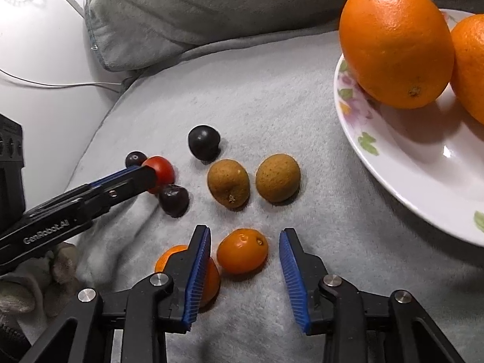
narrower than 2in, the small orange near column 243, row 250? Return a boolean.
true

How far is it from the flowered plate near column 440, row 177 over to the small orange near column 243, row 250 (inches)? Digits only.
4.2

